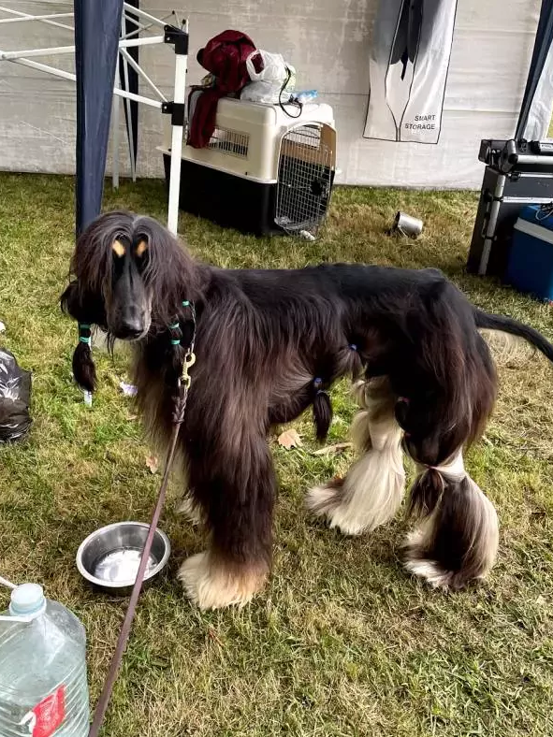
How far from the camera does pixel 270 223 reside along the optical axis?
217 inches

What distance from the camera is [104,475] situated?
9.27ft

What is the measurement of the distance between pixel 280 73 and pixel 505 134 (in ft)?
10.3

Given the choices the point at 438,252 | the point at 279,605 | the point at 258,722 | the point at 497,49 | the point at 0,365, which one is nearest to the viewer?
the point at 258,722

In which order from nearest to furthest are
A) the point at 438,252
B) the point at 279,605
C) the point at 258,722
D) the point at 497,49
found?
the point at 258,722, the point at 279,605, the point at 438,252, the point at 497,49

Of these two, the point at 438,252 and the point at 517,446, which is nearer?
the point at 517,446

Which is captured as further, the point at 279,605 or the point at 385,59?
the point at 385,59

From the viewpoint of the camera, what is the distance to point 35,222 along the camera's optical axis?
17.6ft

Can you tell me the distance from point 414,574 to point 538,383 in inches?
70.7

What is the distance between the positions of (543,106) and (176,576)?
21.9ft

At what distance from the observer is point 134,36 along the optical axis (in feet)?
20.1

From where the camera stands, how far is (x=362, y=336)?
2134 mm

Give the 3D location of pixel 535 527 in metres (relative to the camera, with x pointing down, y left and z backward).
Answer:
(0.65, -1.06, -2.79)

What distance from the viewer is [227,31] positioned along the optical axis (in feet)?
18.8

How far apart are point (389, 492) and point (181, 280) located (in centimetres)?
126

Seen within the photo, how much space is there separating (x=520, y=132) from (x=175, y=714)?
6626 millimetres

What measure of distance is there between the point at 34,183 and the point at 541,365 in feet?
15.8

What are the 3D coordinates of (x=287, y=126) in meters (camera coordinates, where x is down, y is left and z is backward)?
(-1.84, -0.08, -5.13)

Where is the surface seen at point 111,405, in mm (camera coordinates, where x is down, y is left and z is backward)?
(181, 807, -3281)

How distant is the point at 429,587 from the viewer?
2.45 metres

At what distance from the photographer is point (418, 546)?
2.55 meters

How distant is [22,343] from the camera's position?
12.0 feet

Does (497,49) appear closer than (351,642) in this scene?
No
